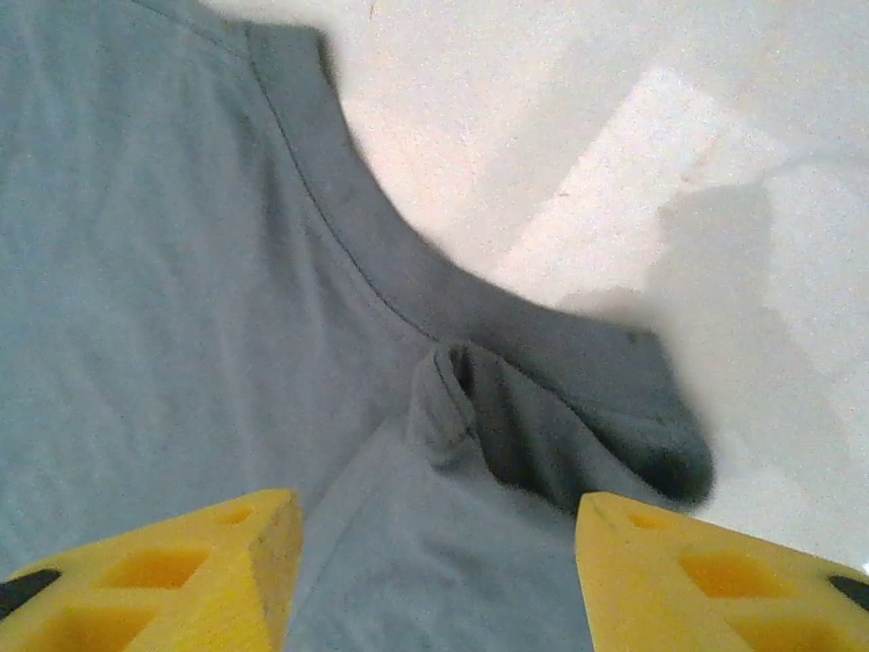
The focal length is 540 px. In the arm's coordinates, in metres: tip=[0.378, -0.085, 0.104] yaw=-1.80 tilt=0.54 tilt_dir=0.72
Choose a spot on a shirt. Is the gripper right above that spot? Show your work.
Shirt: at (448, 394)
Spot straight below the gripper: (552, 397)
Gap right in the picture ≈ -0.024 m
Gap up in the picture ≈ 0.005 m
Picture right, in the arm's axes = (cos(yaw), sin(yaw)) = (cos(-1.80), sin(-1.80)) = (-0.227, -0.974)
Picture up, in the arm's axes = (-sin(yaw), cos(yaw)) = (0.974, -0.227)
Move = gap right · picture right + gap up · picture up = -0.024 · (-0.227, -0.974) + 0.005 · (0.974, -0.227) = (0.010, 0.022) m
Goal = tip + move = (0.378, -0.085) + (0.010, 0.022) = (0.388, -0.063) m
Length of the move = √(0.010² + 0.022²) = 0.024 m
Lined up (within 0.02 m)? 0.024 ≥ 0.02, so no
